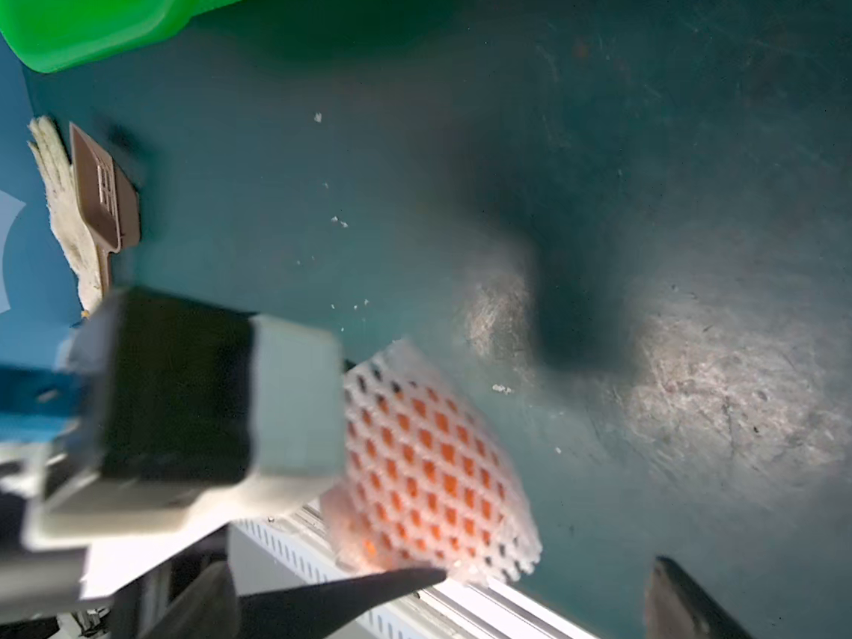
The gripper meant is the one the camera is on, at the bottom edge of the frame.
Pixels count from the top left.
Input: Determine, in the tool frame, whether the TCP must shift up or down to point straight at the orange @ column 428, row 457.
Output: down
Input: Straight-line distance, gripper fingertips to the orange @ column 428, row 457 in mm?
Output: 69 millimeters
